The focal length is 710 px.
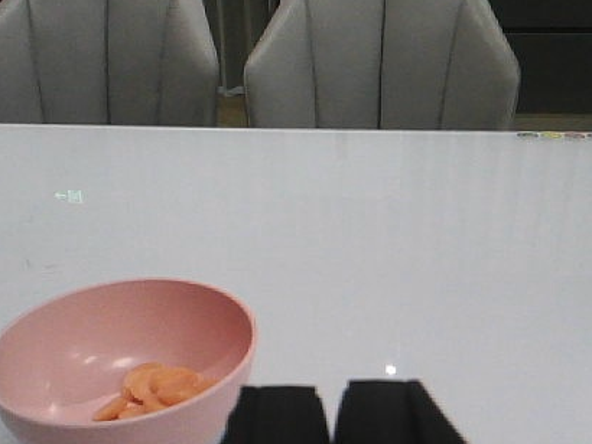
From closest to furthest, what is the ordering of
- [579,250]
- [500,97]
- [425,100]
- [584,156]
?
1. [579,250]
2. [584,156]
3. [500,97]
4. [425,100]

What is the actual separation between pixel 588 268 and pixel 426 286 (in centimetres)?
13.4

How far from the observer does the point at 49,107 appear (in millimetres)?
1405

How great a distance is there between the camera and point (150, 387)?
0.403 m

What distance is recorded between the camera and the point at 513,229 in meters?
0.631

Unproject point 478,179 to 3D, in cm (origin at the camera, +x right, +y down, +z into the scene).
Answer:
(19.2, -4.5, 74.5)

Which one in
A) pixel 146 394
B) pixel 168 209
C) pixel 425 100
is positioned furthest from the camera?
pixel 425 100

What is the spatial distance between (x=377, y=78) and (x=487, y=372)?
3.210ft

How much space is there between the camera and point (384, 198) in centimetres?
70.4

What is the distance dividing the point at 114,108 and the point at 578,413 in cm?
120.2

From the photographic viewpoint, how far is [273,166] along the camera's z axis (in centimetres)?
79.4

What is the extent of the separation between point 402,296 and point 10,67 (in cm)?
107.9

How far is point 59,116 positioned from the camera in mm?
1415

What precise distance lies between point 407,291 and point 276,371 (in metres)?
0.137

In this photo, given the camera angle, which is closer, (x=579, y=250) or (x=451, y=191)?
(x=579, y=250)

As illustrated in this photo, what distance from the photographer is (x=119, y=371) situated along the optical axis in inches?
16.96

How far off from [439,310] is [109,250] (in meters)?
0.281

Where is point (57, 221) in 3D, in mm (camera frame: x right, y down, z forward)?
(-220, 0, 664)

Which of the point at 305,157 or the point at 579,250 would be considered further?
the point at 305,157

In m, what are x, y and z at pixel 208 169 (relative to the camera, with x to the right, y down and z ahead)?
(-0.097, -0.058, 0.791)

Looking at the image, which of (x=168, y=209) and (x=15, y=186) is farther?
(x=15, y=186)

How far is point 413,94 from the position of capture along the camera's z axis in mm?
1319

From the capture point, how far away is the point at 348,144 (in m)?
0.860
